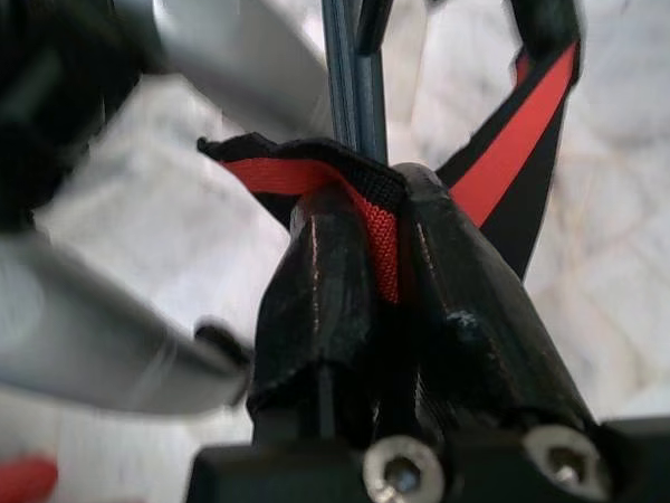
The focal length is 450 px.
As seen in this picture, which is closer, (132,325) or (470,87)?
(132,325)

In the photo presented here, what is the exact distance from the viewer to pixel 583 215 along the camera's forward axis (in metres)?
0.906

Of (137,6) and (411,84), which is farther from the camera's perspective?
(411,84)

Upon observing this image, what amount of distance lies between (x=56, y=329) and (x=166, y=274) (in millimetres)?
670

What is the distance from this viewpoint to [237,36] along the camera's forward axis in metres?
0.273

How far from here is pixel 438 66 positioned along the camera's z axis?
40.36 inches

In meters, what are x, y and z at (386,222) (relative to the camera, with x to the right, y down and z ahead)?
(0.008, -0.005, 0.071)

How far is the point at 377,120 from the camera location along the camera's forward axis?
0.297 ft

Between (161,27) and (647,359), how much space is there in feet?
3.088

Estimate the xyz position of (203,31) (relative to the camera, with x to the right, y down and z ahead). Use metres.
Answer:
(-0.077, -0.129, 0.262)

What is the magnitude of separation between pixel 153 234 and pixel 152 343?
667 mm

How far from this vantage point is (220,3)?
0.262m

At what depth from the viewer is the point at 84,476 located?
0.965 m

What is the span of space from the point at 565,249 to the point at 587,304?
0.371ft

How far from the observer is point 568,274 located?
2.873 feet

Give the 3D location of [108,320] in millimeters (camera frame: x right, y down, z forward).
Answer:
(-155, 47, 309)

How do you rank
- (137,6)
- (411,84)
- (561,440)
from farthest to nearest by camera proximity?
(411,84) > (137,6) > (561,440)

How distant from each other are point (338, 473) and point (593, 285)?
3.134 feet

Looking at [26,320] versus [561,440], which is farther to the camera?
[26,320]

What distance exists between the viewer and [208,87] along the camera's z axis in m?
0.289

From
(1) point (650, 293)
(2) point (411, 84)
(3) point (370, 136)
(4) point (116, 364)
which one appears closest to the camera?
(3) point (370, 136)

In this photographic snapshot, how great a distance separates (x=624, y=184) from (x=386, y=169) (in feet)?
3.405

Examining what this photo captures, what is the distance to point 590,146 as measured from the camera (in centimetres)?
94.4
